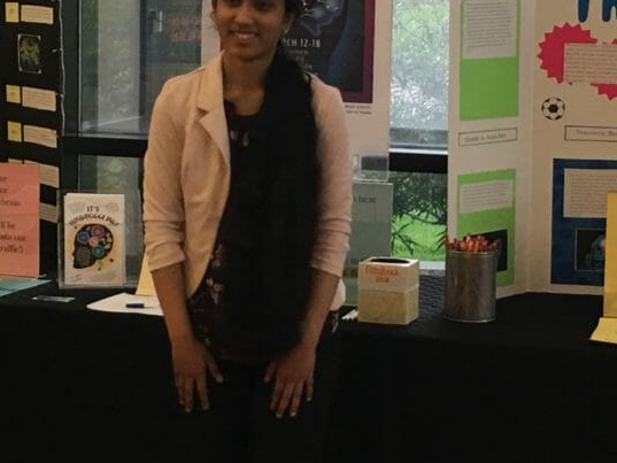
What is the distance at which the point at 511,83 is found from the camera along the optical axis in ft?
9.67

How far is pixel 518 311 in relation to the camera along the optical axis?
289 cm

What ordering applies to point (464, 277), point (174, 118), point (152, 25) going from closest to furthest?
1. point (174, 118)
2. point (464, 277)
3. point (152, 25)

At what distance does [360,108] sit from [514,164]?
358mm

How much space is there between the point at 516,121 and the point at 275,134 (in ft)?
2.67

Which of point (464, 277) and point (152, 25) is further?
point (152, 25)

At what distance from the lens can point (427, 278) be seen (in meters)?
3.22

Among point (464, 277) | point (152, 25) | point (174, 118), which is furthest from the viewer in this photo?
point (152, 25)

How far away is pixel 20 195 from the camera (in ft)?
10.5

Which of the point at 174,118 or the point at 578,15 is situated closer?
the point at 174,118

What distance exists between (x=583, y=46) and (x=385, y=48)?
430 millimetres

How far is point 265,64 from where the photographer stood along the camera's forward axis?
2.38 m

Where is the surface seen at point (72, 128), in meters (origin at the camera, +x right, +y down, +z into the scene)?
(-0.68, -0.30, 3.91)

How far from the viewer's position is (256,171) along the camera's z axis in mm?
2328

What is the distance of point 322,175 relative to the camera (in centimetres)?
238

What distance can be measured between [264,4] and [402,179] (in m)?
1.37

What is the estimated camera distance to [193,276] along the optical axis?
240 centimetres

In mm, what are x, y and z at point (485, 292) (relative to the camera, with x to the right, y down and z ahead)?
(363, 124, 2801)

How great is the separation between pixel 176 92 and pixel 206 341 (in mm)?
443

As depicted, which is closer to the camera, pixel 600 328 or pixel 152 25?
pixel 600 328

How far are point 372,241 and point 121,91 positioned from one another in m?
1.24

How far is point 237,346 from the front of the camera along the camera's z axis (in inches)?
93.4

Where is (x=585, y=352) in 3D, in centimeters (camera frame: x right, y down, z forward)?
(52, 23, 260)
